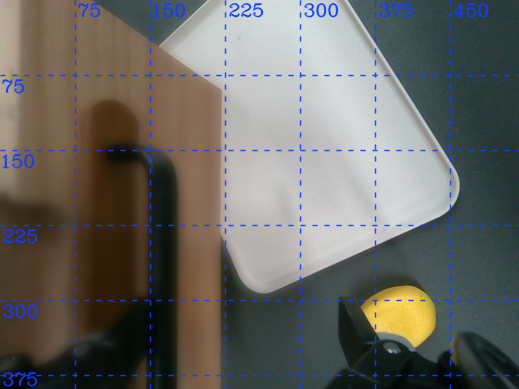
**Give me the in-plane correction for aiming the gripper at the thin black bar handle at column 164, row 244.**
It needs 3.2 cm left and 3.5 cm up.

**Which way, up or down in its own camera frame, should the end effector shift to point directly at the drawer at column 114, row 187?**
Up, in its own frame.

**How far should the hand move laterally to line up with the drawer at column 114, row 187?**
Probably 6.2 cm left.

